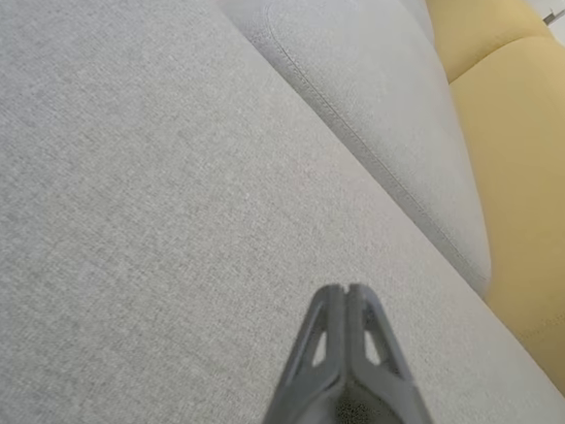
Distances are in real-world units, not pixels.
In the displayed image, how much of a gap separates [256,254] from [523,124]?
1.075 meters

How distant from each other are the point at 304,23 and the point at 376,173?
21.8 centimetres

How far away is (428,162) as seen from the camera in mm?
738

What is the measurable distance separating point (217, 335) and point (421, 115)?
693 millimetres

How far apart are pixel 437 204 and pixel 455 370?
1.310ft

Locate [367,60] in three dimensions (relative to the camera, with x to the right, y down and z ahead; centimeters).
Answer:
(12.8, -22.4, 75.8)

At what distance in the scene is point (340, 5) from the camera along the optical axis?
829mm

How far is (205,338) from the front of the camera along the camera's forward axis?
216mm

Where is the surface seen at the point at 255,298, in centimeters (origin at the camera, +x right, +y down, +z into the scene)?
(-1.3, 4.3, 25.1)

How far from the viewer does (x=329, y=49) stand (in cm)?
67.8

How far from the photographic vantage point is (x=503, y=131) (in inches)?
46.39

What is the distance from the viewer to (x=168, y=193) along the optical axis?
0.249 meters

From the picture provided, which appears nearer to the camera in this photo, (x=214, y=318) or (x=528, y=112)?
(x=214, y=318)

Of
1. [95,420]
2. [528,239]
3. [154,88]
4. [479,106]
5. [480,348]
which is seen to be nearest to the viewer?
[95,420]

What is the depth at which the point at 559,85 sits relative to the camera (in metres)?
1.170

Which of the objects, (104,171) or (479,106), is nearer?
(104,171)

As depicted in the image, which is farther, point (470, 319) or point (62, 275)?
point (470, 319)

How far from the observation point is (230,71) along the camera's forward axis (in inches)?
14.78

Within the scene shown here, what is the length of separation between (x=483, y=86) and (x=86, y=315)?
4.814 feet

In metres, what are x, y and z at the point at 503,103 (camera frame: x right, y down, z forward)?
(0.574, -0.283, 1.276)

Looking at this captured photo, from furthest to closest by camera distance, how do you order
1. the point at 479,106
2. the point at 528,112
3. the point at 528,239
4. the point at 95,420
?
1. the point at 479,106
2. the point at 528,112
3. the point at 528,239
4. the point at 95,420

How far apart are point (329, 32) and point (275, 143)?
1.356 feet

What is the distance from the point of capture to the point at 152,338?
0.655ft
